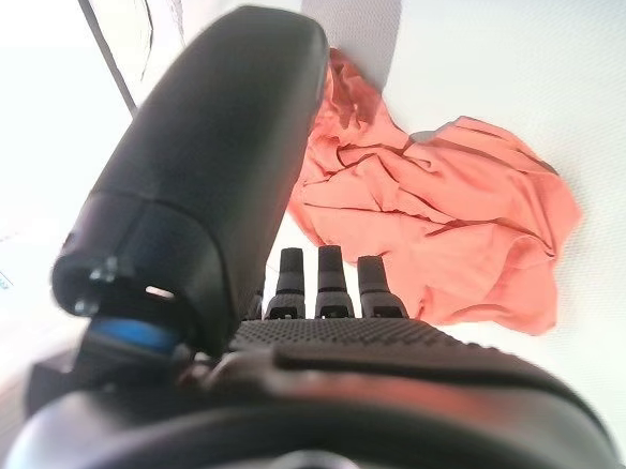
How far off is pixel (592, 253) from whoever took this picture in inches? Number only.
10.4

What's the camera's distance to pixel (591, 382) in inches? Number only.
12.2

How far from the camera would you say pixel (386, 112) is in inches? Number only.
13.0

